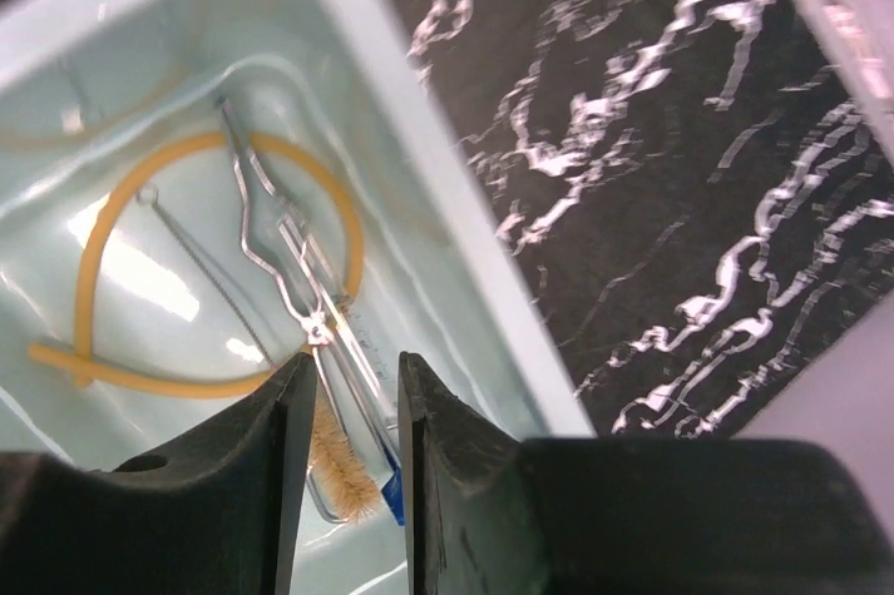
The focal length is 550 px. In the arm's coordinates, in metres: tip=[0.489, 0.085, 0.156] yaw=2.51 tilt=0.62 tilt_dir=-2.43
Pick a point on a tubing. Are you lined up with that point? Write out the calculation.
Tubing: at (88, 282)
Where the gripper would land if lowered vertically: (321, 264)
Offset right in the picture ≈ -0.112 m
Offset up in the picture ≈ -0.005 m
Picture right, in the arm's axes = (cos(yaw), sin(yaw)) = (cos(2.51), sin(2.51)) = (-0.807, 0.590)
Picture up, in the arm's axes = (-sin(yaw), cos(yaw)) = (-0.590, -0.807)
Move = offset right · picture right + offset up · picture up = -0.112 · (-0.807, 0.590) + (-0.005) · (-0.590, -0.807) = (0.093, -0.062) m
Goal = tip + move = (0.489, 0.085) + (0.093, -0.062) = (0.582, 0.023) m
Length of the move = √(0.093² + (-0.062)²) = 0.112 m
Lined up (within 0.02 m)? 0.112 ≥ 0.02, so no
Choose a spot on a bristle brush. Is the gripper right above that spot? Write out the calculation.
Bristle brush: at (332, 464)
Where the gripper would land if lowered vertically: (321, 264)
Offset right in the picture ≈ 0.004 m
Offset up in the picture ≈ -0.115 m
Picture right, in the arm's axes = (cos(yaw), sin(yaw)) = (cos(2.51), sin(2.51)) = (-0.807, 0.590)
Picture up, in the arm's axes = (-sin(yaw), cos(yaw)) = (-0.590, -0.807)
Move = offset right · picture right + offset up · picture up = 0.004 · (-0.807, 0.590) + (-0.115) · (-0.590, -0.807) = (0.065, 0.095) m
Goal = tip + move = (0.489, 0.085) + (0.065, 0.095) = (0.554, 0.180) m
Length of the move = √(0.065² + 0.095²) = 0.115 m
Lined up (within 0.02 m)? 0.115 ≥ 0.02, so no
